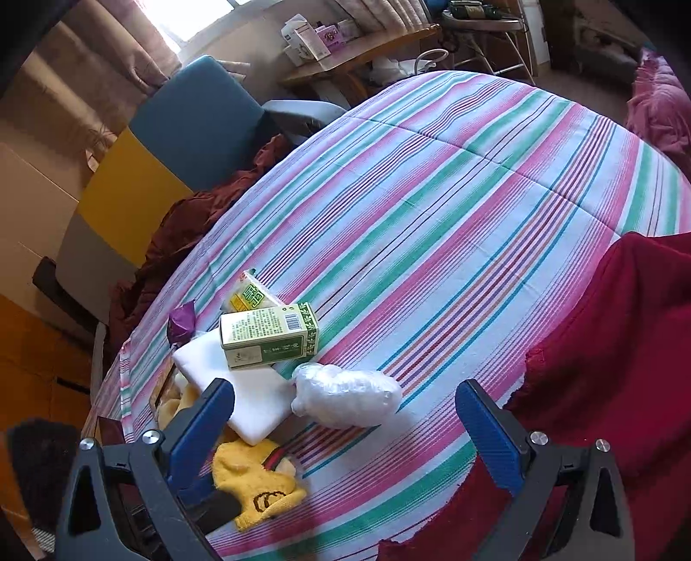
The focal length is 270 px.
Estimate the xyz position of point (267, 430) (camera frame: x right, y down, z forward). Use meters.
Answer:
(-0.051, 0.085, 0.157)

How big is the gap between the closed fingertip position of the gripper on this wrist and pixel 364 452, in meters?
0.071

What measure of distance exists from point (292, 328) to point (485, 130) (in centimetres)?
29.7

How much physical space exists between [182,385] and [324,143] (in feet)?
1.239

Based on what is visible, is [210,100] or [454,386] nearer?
[454,386]

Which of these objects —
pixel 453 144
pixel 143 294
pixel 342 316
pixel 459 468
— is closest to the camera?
pixel 459 468

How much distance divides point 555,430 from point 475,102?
0.384 m

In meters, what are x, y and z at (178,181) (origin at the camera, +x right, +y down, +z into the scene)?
(-0.565, -0.415, 0.713)

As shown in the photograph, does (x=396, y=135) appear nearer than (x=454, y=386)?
No

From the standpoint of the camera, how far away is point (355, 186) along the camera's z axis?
27.9cm

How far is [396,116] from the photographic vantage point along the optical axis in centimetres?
31.1

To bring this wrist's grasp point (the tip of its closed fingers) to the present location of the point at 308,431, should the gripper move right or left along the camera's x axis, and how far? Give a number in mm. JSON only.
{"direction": "left", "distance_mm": 28}

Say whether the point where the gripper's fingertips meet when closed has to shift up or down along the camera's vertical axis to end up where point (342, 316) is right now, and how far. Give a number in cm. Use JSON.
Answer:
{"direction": "up", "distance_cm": 2.5}

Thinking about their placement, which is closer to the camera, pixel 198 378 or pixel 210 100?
pixel 198 378

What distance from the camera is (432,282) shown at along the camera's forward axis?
0.622 feet

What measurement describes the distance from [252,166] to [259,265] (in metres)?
0.356

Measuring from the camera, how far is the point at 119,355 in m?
0.449

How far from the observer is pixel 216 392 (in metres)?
0.094

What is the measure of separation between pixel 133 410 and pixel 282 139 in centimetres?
63.8

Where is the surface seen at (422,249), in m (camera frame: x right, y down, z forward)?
(0.063, -0.042, 0.206)

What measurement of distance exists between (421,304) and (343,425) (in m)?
0.100

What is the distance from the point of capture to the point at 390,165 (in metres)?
0.268

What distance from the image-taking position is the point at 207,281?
34.5cm

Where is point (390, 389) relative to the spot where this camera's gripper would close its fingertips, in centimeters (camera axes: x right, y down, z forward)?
(2.5, 1.2, 1.2)

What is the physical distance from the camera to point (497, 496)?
9.9 cm

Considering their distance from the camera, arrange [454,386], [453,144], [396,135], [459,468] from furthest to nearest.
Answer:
[396,135] → [453,144] → [454,386] → [459,468]

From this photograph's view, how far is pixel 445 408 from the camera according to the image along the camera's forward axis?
148mm
